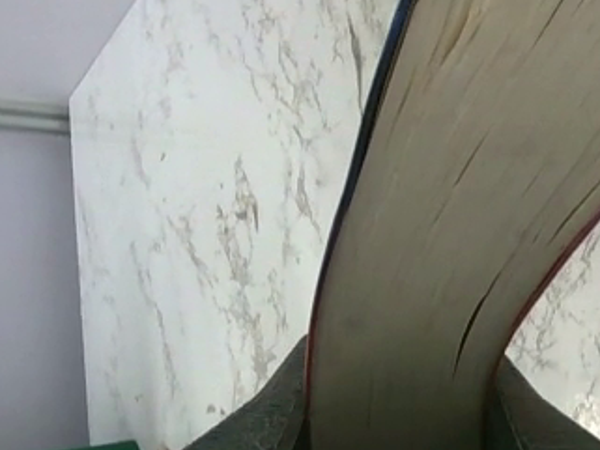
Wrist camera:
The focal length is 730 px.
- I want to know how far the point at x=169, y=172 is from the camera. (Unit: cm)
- Estimated at 65.5 cm.
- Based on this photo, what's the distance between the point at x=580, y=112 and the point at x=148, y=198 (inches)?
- I get 25.6 in.
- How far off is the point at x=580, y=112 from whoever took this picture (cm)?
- Around 7.1 cm.
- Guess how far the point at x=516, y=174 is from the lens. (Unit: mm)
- Around 75 mm.
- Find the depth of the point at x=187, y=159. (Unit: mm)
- Roughly 622 mm from the viewpoint.
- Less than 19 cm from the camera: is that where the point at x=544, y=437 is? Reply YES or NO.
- YES
